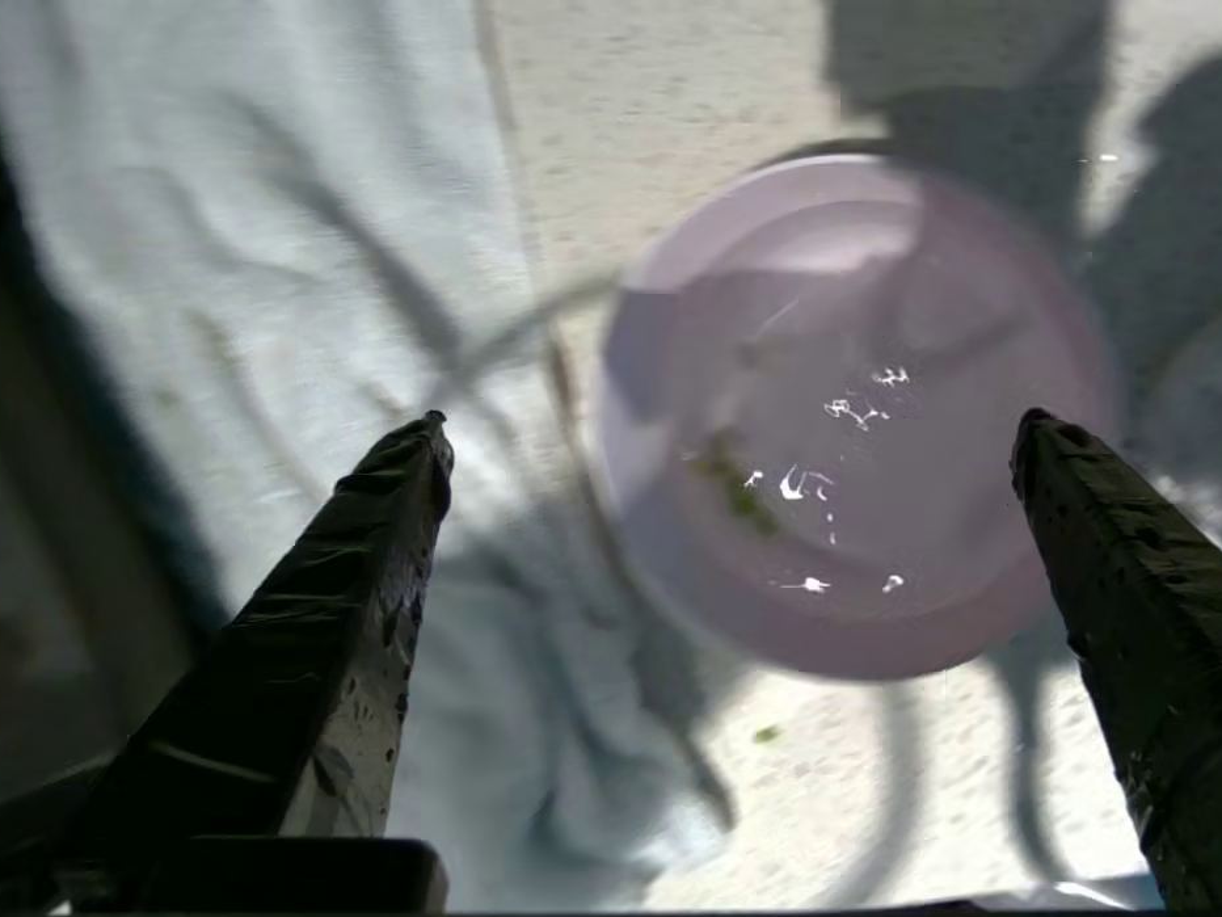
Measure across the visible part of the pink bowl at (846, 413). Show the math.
Actual size ≈ 14.1 cm
Edges: (758, 653), (934, 176)
Apparent size = √((934 − 758)² + (653 − 176)²) = 508 px
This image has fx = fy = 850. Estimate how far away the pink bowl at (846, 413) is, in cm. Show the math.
Distance from the camera = focal length × actual size / apparent size = 850 × 14.1 / 508 = 23.6 cm
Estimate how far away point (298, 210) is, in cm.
26.5
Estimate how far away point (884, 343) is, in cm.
22.9
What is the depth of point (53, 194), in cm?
30.9
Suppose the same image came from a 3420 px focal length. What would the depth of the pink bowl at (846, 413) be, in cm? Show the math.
Distance from the camera = focal length × actual size / apparent size = 3420 × 14.1 / 508 = 94.9 cm
